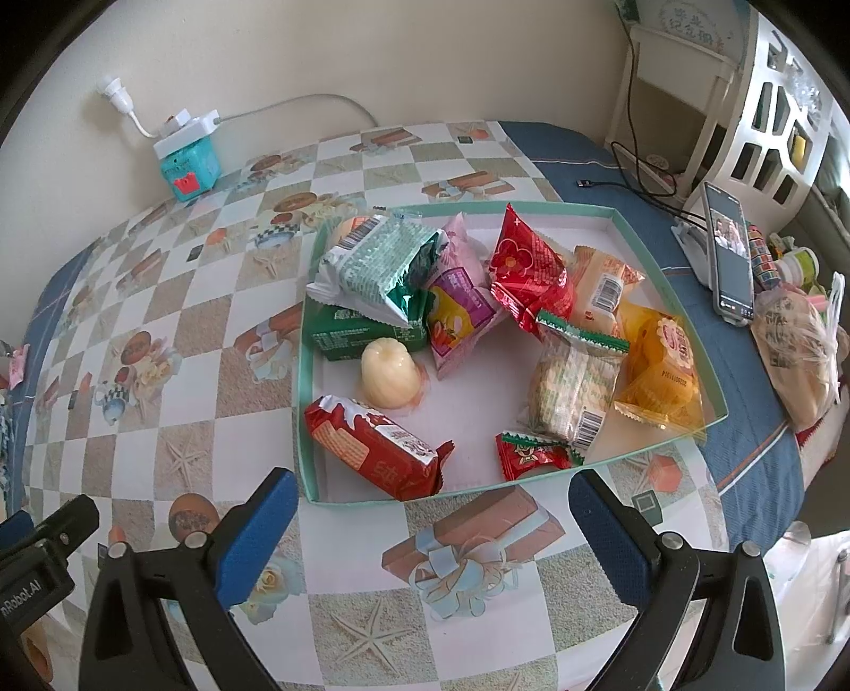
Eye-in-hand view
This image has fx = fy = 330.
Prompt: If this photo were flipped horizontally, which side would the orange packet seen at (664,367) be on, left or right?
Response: left

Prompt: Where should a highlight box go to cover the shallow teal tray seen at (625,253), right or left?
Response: right

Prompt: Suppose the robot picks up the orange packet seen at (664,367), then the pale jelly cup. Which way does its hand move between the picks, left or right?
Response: left

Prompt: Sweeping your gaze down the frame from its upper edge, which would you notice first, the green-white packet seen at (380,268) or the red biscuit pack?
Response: the green-white packet

